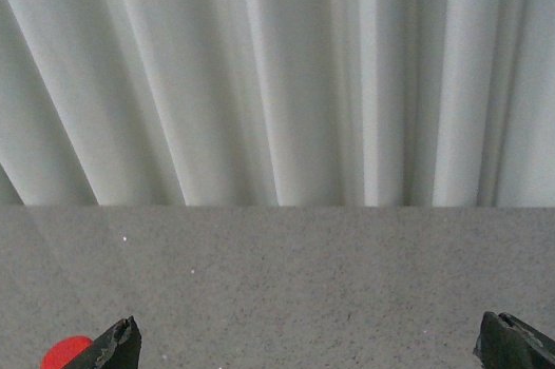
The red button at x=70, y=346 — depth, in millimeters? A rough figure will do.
303 millimetres
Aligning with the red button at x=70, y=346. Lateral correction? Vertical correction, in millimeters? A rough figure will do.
left: 148 millimetres, then down: 152 millimetres
